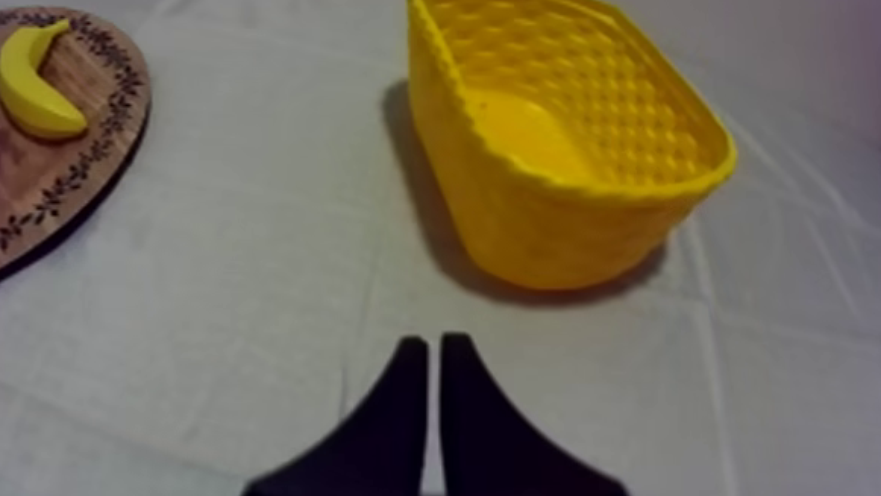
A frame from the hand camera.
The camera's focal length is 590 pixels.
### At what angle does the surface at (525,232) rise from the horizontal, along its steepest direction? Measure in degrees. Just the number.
80

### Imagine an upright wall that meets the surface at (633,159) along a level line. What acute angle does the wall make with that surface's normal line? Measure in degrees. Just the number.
78

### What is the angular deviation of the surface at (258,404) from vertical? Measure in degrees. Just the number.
90

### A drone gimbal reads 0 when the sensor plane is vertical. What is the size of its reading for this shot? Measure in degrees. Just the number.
48

